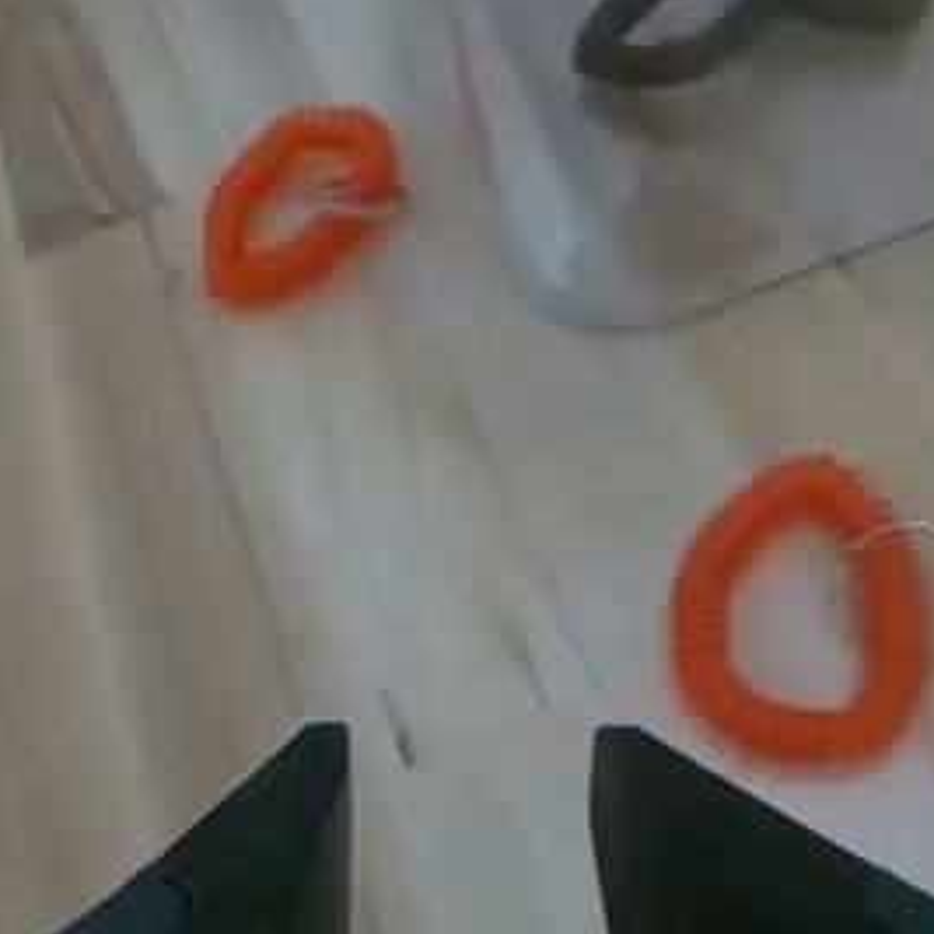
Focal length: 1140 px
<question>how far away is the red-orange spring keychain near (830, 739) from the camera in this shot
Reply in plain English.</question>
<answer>The z-distance from the camera to the red-orange spring keychain near (830, 739) is 0.188 m.</answer>
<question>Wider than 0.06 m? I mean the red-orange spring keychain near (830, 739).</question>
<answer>No.</answer>
